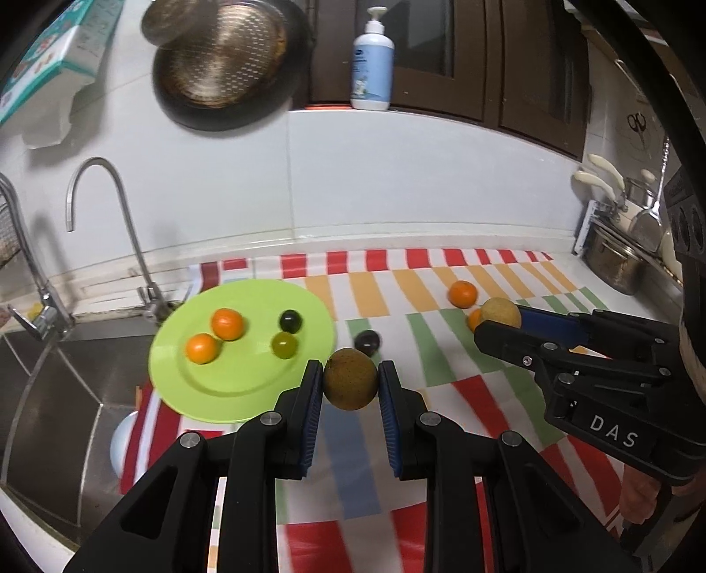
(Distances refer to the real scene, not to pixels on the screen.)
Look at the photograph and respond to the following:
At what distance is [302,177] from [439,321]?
28.3 centimetres

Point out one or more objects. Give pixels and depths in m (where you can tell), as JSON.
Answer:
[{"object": "dark fruit", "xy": [291, 320], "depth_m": 0.297}, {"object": "brownish-green round fruit", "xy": [351, 390], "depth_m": 0.109}, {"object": "green fruit", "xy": [284, 344], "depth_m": 0.268}, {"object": "dark plum", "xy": [368, 341], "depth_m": 0.281}, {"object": "green plate", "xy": [229, 390], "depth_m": 0.241}, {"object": "pot", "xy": [617, 264]}]

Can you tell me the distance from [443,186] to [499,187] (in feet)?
0.428

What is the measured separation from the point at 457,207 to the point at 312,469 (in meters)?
0.464

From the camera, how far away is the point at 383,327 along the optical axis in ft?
1.081

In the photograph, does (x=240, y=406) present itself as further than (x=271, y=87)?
No

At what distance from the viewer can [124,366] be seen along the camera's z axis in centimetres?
27.3

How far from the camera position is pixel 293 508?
0.521ft

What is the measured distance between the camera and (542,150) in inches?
15.45

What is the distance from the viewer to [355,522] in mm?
152

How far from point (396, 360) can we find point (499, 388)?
0.396 ft

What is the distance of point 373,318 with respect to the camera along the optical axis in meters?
0.343

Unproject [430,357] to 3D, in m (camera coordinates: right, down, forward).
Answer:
(0.091, 0.065, 0.290)

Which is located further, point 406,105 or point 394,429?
point 406,105

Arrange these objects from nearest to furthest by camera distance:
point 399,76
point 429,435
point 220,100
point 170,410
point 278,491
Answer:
point 429,435
point 278,491
point 170,410
point 220,100
point 399,76

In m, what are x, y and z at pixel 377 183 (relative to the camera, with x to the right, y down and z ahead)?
(0.044, -0.184, 0.399)

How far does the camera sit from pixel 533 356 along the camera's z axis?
0.351ft

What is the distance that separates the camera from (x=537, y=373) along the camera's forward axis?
0.334 ft
